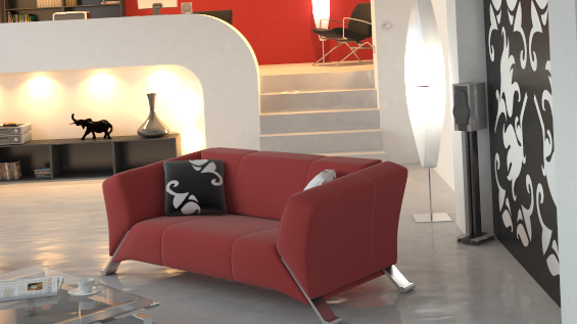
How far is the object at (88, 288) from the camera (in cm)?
455.0
